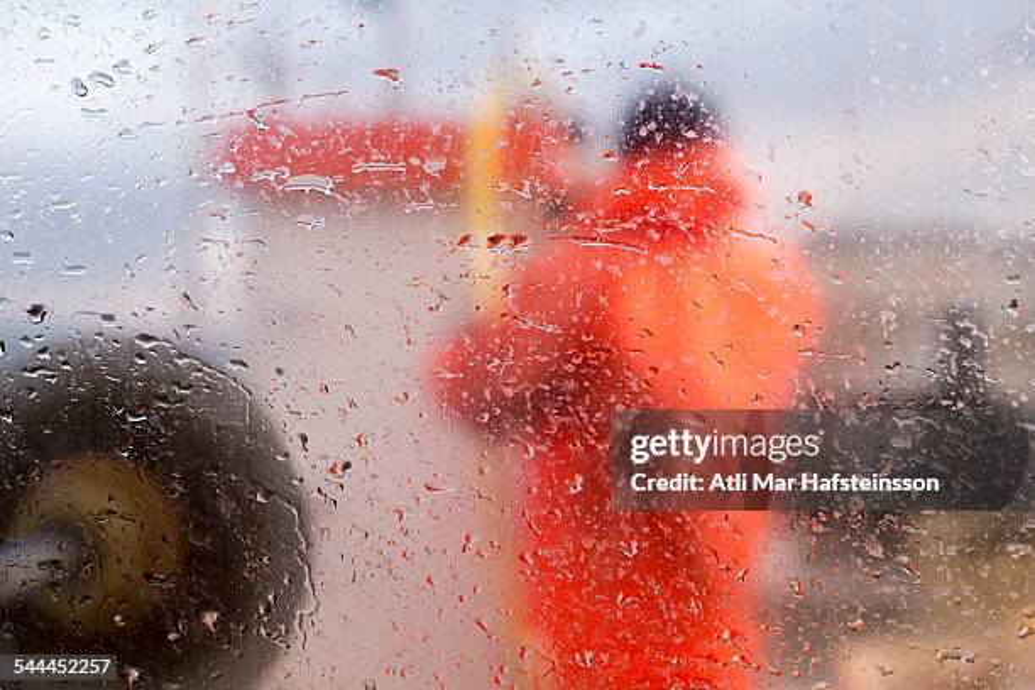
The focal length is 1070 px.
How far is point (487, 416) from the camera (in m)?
2.37
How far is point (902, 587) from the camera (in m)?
2.32
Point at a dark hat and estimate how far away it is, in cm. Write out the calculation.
Position in the image: (668, 120)
Edges: (623, 129), (716, 112)
Span in the image = sqrt((716 - 623)^2 + (129 - 112)^2) = 95 px
Actual span ≈ 21.0 cm
Distance = focal length * actual span / span in the image = 1070 * 21.0 / 95 = 236.5 cm
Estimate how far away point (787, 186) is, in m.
2.36
